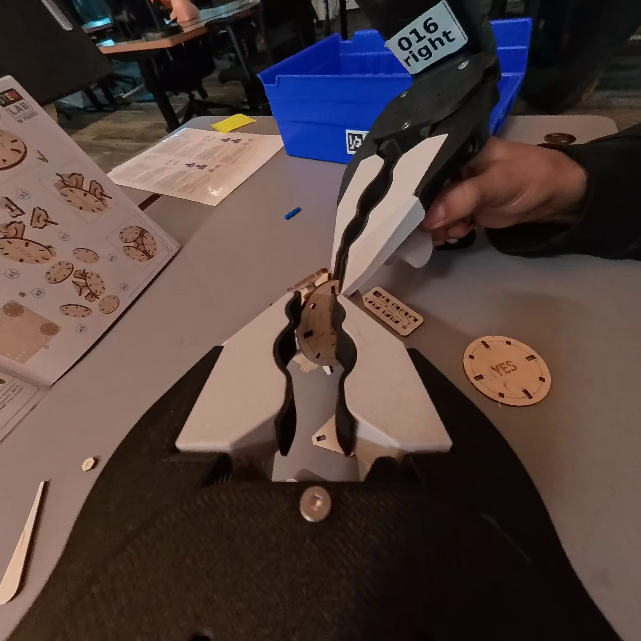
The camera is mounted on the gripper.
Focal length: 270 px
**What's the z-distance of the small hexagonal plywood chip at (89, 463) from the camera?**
About 18.8 cm

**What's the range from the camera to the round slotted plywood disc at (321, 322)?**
About 15.3 cm

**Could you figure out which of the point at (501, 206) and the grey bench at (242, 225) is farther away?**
The grey bench at (242, 225)

